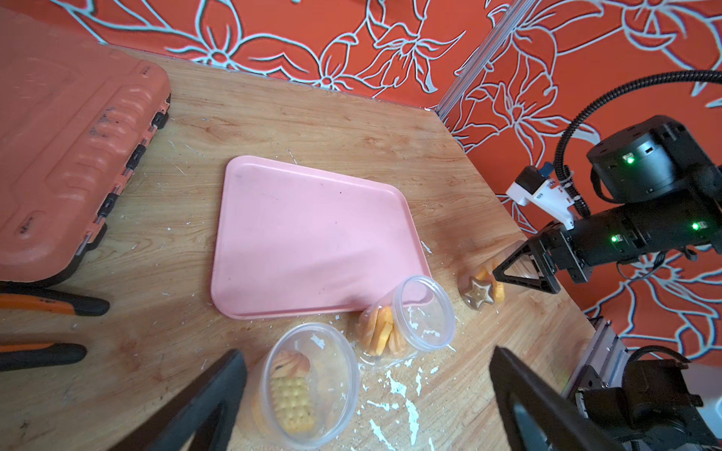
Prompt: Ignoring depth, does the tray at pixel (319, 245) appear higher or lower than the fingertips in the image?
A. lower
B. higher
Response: B

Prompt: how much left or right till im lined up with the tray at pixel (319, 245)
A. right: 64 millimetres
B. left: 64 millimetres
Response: B

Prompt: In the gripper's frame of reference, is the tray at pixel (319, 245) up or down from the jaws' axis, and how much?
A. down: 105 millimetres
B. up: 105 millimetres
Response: A

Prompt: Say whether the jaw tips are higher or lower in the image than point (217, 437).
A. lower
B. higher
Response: B

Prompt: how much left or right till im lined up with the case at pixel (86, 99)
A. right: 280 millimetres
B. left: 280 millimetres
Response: B

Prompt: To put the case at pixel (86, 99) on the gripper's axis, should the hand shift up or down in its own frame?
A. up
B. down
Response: A

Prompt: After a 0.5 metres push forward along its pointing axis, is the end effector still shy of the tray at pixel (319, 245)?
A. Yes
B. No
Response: B

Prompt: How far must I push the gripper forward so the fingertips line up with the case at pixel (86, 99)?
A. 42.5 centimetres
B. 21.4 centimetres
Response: B

